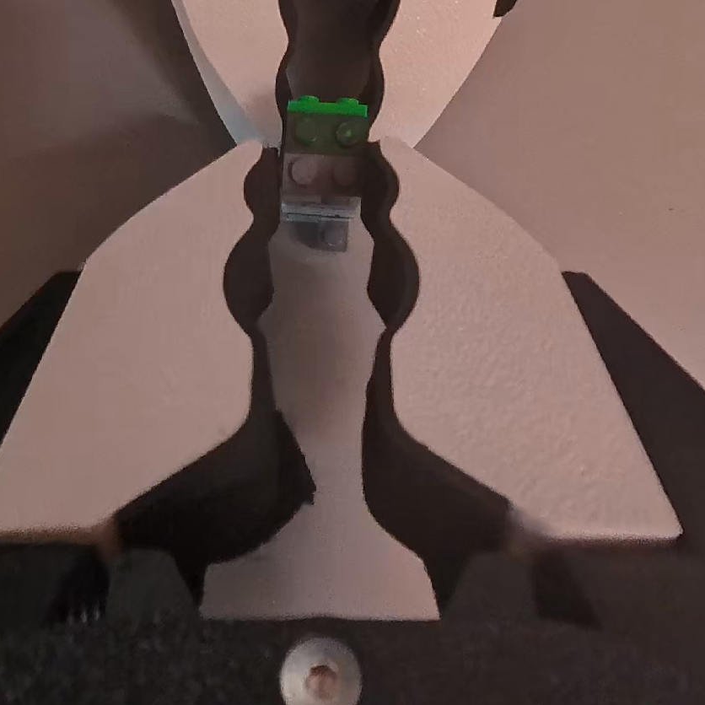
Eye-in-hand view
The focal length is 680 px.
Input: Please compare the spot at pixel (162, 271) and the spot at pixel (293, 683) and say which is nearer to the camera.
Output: The spot at pixel (293, 683).
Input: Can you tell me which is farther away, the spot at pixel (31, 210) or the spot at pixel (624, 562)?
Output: The spot at pixel (31, 210).
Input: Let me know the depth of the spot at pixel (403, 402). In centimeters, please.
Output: About 7.9 cm.
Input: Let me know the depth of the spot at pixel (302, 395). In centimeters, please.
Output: About 19.2 cm.
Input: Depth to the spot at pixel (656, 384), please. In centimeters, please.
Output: About 8.3 cm.
